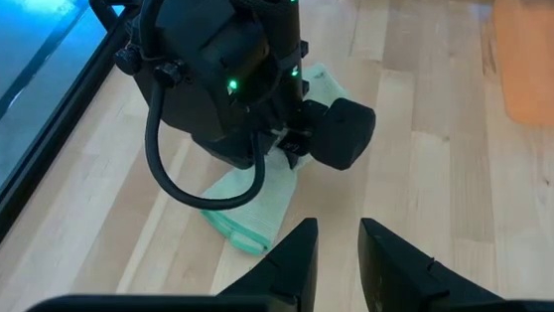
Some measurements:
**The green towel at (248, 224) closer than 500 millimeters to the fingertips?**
yes

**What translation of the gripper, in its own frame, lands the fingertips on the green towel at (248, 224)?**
left 73 millimeters; down 98 millimeters; forward 194 millimeters

